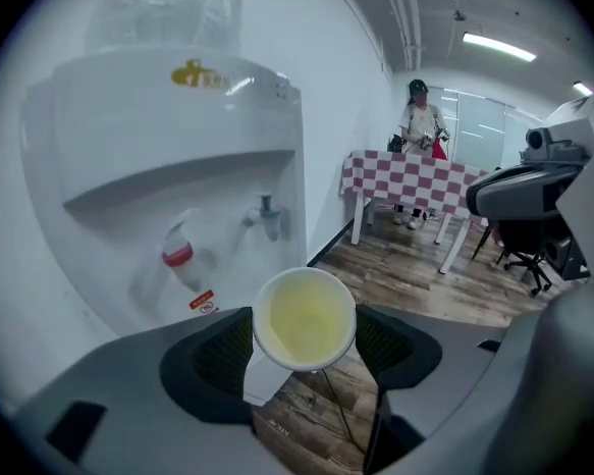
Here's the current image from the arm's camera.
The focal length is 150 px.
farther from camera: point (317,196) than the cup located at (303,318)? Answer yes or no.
Yes

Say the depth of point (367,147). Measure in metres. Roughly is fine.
1.20 m

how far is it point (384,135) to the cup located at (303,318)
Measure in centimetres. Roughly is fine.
230 cm

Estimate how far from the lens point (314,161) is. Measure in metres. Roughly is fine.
0.70 m

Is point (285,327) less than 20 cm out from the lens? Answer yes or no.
Yes

